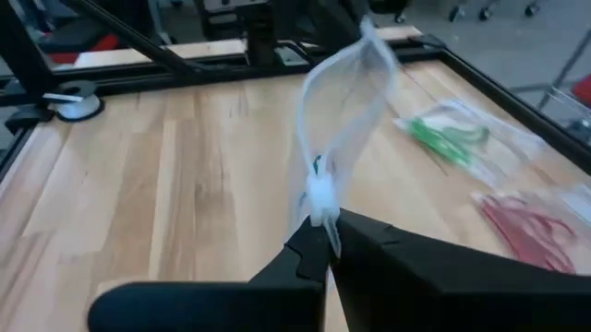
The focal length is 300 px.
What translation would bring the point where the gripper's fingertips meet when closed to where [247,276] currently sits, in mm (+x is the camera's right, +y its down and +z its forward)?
(-56, 83, 172)

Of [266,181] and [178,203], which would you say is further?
[266,181]

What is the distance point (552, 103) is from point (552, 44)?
1.870m

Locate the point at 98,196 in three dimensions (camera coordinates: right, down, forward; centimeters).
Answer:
(-23.1, 3.3, 34.6)

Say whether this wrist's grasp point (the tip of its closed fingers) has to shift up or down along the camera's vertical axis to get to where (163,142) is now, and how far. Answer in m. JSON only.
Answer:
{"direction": "up", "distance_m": 0.055}

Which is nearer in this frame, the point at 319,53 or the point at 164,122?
the point at 164,122

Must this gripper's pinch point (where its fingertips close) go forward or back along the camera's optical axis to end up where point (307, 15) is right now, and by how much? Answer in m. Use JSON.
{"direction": "forward", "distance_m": 0.110}

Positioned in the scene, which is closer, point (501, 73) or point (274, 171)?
point (274, 171)

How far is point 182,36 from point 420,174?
2708 millimetres

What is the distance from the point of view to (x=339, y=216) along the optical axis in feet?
0.307

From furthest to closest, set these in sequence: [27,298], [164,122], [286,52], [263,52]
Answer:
[286,52], [263,52], [164,122], [27,298]

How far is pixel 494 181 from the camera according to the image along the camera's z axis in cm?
37.2

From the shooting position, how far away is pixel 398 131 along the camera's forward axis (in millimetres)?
442

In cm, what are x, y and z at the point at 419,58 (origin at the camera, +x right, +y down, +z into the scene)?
(25.1, -22.4, 60.6)

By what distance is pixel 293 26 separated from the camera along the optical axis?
225 mm

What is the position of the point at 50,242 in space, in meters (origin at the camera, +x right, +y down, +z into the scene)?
(-0.252, 0.076, 0.303)

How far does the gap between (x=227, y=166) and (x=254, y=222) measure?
9.7 cm

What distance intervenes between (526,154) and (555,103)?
114.6cm

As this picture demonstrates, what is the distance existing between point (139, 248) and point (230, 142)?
0.591 feet

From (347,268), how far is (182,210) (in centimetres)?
29.1

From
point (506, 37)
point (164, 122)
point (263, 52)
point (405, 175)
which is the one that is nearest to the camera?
point (405, 175)

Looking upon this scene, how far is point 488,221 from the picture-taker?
329mm

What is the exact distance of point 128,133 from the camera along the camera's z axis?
1.416 ft

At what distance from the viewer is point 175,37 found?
254.3 cm

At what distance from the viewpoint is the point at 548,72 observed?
85.53 inches

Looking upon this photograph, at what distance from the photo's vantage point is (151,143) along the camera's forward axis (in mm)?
416

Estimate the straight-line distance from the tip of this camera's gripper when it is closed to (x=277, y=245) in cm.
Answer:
20.7
